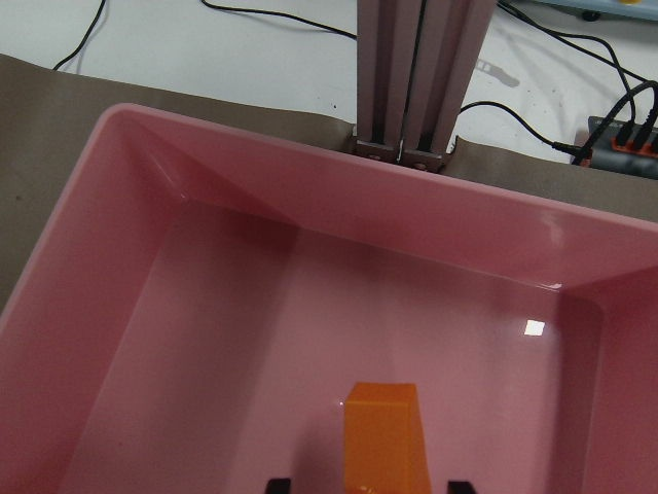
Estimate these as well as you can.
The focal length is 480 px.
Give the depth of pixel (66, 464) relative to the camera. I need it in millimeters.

291mm

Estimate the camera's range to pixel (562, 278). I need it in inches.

11.5in

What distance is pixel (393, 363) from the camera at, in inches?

11.9in

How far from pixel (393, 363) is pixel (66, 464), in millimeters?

211mm

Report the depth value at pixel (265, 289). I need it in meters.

0.324m

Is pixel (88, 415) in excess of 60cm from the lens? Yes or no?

no

